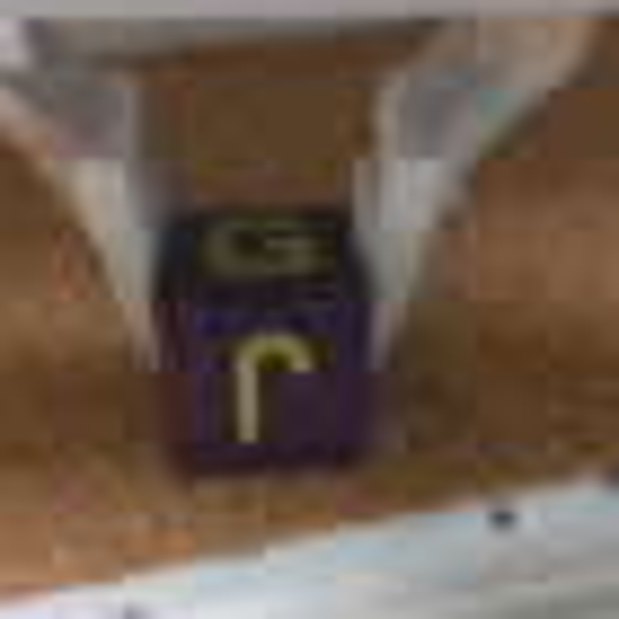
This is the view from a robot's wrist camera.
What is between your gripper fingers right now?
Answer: A dark purple lettered cube
Depth reading at the surface at (x=543, y=481)? In inches, please.
Answer: 6.3
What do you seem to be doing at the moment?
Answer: I seem to be picking up or setting down a lettered cube.
Check whether the distance from the camera to the purple block at (x=269, y=366) exceeds 3 inches.
Answer: Yep
the surface at (x=508, y=428) or the surface at (x=57, y=322) nearer to camera
Answer: surface at (x=508, y=428)
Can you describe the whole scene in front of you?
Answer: Two pale gripper fingers reach down on either side of a dark purple cube with yellow letters, a G on top and what looks like an upside-down J on the front. The cube is over a brown, speckled surface that looks like cork. A whitish edge with a few dark spots runs along the bottom of the view.
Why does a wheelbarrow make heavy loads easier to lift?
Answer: It acts as a lever, with the wheel as the pivot and carrying part of the load's weight.
